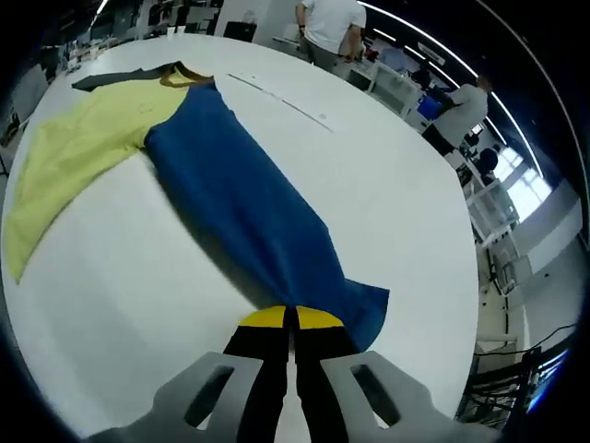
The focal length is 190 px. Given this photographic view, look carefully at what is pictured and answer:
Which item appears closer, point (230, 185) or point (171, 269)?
point (171, 269)

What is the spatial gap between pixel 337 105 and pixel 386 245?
378mm

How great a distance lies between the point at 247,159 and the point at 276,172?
0.033 metres

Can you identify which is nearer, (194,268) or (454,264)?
(194,268)

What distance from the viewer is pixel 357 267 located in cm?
17.1

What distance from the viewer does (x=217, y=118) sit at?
21.3 centimetres

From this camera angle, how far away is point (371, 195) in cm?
24.1

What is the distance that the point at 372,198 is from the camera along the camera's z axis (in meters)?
0.238

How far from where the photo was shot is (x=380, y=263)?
18.3cm

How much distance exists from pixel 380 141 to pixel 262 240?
36.3 cm

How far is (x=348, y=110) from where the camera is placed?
1.369 ft

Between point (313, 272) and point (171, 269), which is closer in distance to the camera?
point (171, 269)

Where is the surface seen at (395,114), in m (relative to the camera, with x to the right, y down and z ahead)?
(0.437, -0.454, 0.652)

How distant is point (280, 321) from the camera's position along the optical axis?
86mm

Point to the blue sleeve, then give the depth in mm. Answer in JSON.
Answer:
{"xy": [258, 212], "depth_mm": 166}

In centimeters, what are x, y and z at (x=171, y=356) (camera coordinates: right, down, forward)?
(-7.8, 8.6, 8.4)

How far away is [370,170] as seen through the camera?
0.910 feet

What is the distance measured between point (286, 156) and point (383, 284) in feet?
0.586
